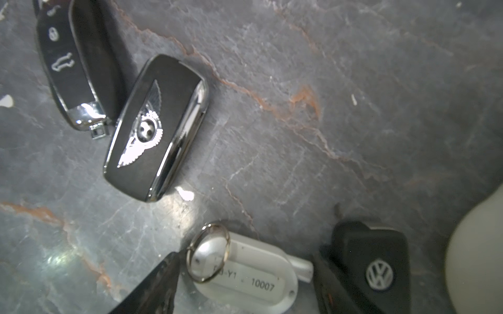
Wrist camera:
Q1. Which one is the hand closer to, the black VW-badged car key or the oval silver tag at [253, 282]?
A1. The oval silver tag is nearest.

